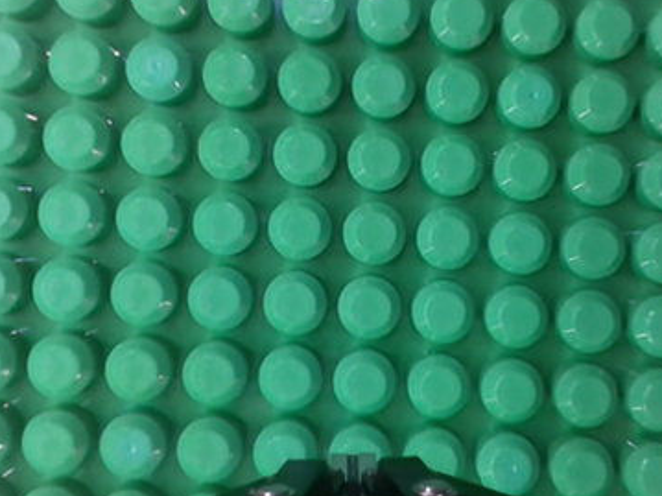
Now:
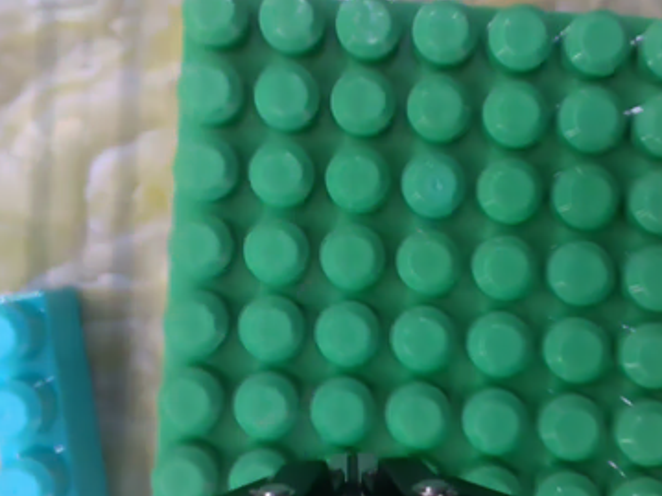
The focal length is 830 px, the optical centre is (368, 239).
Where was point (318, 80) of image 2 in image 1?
out of view
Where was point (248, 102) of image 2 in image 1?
out of view
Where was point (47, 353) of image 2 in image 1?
out of view
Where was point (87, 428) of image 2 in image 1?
out of view
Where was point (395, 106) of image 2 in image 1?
out of view
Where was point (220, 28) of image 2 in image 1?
out of view
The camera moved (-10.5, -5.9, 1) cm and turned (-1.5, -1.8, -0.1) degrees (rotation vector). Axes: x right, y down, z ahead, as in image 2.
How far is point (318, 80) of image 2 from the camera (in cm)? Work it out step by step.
Match in image 1: out of view, so can't triangulate
Depth by eye ≈ 34.9 cm
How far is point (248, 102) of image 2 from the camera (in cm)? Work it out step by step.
Match in image 1: out of view, so can't triangulate
Depth by eye ≈ 34.9 cm
